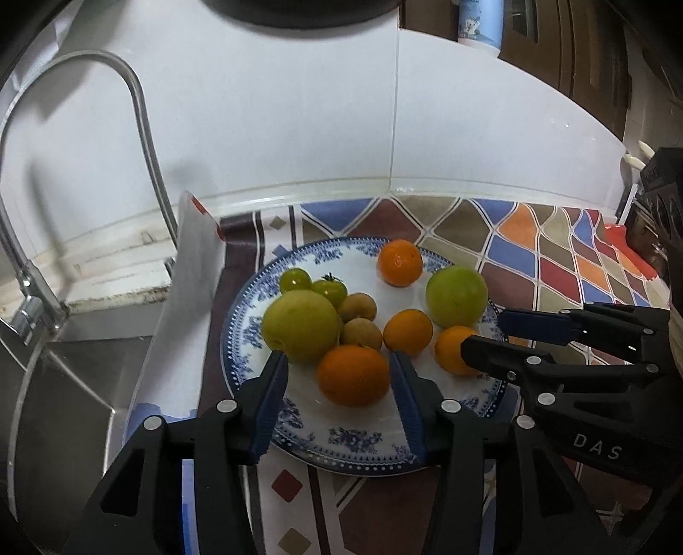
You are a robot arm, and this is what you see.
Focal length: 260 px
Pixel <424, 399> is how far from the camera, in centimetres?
8.2 centimetres.
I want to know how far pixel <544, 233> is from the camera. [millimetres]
Looks like 321 millimetres.
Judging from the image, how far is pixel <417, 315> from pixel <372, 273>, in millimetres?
It comes to 81 millimetres.
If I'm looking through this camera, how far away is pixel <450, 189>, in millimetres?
301 millimetres.
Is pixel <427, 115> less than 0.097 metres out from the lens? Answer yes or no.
No.
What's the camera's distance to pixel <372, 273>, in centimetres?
The camera is 24.0 centimetres from pixel <372, 273>.
